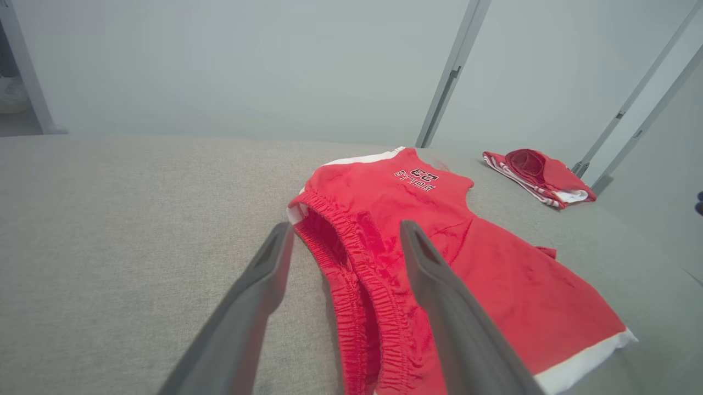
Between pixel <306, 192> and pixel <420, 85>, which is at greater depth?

Pixel <420, 85>

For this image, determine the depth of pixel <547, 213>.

16.9 inches

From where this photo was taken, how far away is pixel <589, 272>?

13.2 inches

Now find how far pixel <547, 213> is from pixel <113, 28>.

33.9 inches

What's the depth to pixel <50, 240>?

8.0 inches

